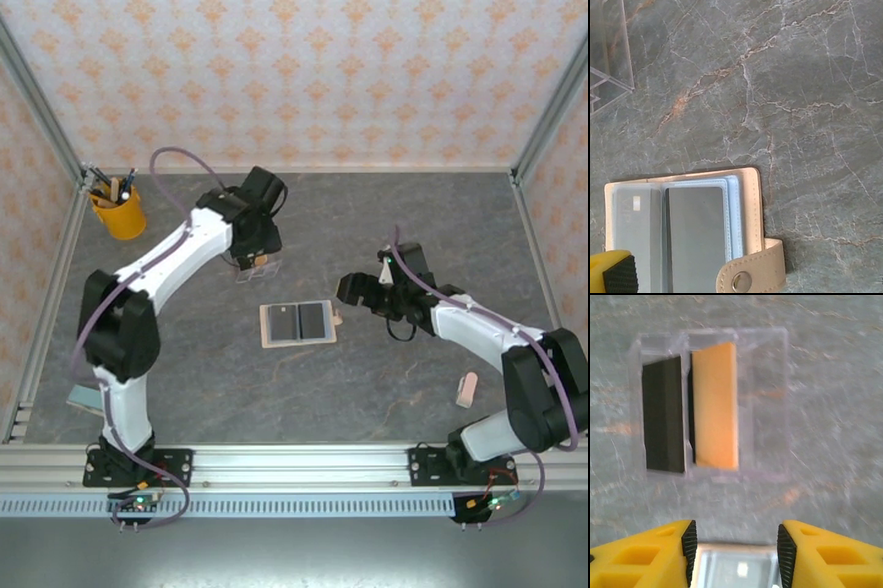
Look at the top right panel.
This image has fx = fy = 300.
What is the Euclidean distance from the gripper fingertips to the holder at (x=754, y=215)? 0.084m.
